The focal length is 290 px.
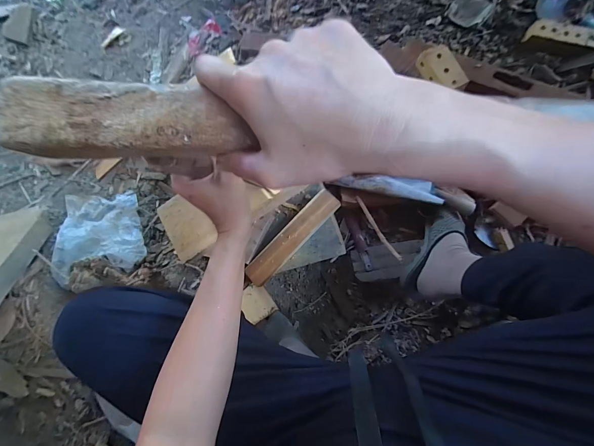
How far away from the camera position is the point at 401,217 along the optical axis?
65.8 centimetres

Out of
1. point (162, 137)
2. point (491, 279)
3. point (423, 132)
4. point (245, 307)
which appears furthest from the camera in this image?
point (245, 307)

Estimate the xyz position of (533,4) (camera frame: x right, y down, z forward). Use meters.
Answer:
(0.535, -0.491, 0.673)

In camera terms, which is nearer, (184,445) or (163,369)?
(184,445)

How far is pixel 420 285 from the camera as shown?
1.867 feet

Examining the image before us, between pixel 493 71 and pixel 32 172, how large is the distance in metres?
1.183

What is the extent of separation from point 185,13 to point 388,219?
0.805 m

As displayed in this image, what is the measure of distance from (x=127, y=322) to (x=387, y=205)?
1.797 ft

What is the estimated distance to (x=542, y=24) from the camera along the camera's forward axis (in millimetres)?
652

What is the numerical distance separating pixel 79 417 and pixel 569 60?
1.348 metres

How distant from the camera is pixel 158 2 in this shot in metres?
0.864

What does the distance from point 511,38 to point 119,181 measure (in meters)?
1.017

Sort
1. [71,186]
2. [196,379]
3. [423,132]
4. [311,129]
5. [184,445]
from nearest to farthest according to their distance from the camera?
1. [423,132]
2. [311,129]
3. [184,445]
4. [196,379]
5. [71,186]

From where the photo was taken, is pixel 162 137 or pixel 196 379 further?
pixel 196 379

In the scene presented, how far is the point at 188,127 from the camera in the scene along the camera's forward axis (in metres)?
0.191

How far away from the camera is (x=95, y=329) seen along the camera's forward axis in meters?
0.353

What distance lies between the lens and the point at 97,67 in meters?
0.849

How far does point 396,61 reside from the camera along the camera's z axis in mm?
670

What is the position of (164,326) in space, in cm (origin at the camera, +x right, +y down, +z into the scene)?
(-16.7, 13.0, 36.3)

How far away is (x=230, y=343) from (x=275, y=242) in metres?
0.240

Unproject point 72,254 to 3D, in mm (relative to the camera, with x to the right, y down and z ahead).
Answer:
(-523, 75, 671)

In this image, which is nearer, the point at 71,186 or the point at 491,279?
the point at 491,279

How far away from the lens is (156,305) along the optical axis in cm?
37.7
